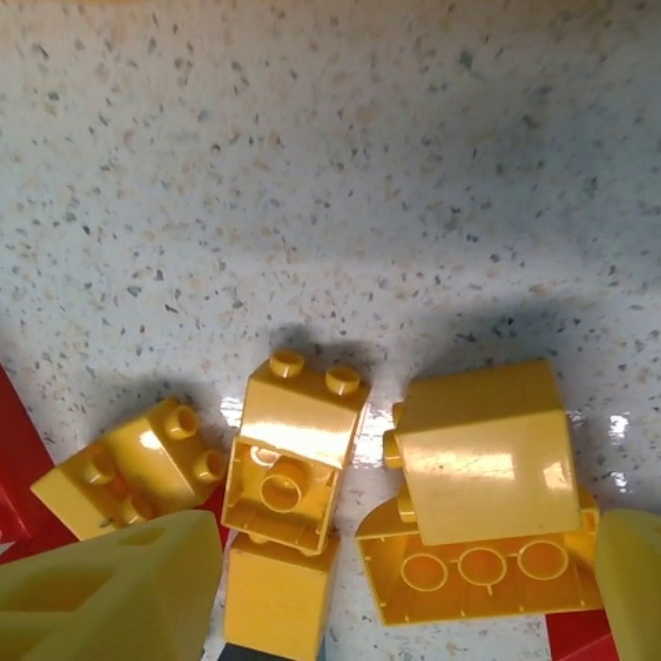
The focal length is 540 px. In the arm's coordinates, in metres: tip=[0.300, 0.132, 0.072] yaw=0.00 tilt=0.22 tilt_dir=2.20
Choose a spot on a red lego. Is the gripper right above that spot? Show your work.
Red lego: pixel (3, 457)
Spot straight below the gripper: (423, 448)
Gap right in the image: about -0.133 m
Gap up in the image: about -0.022 m
Image right, in the arm's axes = (cos(yaw), sin(yaw)) = (cos(0.00), sin(0.00)) = (1.000, 0.000)
Image up, in the arm's axes = (-sin(yaw), cos(yaw)) = (0.000, 1.000)
Move = gap right * image right + gap up * image up = -0.133 * (1.000, 0.000) + (-0.022) * (0.000, 1.000) = (-0.133, -0.022) m
Target = tip + move = (0.300, 0.132) + (-0.133, -0.022) = (0.167, 0.110) m
Length of the move = sqrt((-0.133)^2 + (-0.022)^2) = 0.135 m
Lined up (within 0.02 m)? 0.135 >= 0.02, so no
